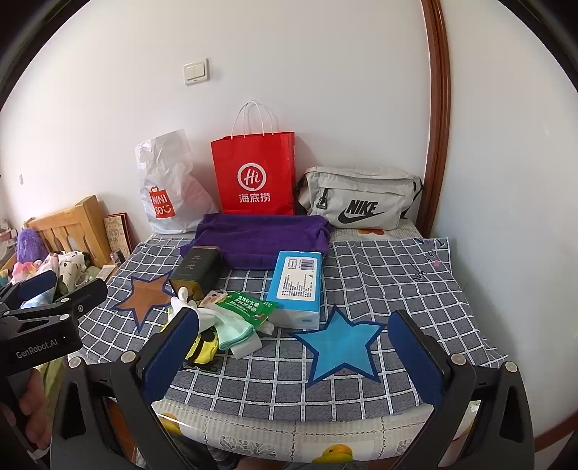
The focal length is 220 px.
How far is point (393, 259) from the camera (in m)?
0.54
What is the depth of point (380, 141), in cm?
64.8
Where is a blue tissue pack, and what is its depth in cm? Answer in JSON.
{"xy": [296, 283], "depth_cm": 39.4}
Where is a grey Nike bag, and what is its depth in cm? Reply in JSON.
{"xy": [350, 198], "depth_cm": 61.5}
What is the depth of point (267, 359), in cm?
32.3
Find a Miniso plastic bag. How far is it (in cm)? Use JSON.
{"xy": [175, 201], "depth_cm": 57.2}
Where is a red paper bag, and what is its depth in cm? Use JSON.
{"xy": [253, 165], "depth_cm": 59.8}
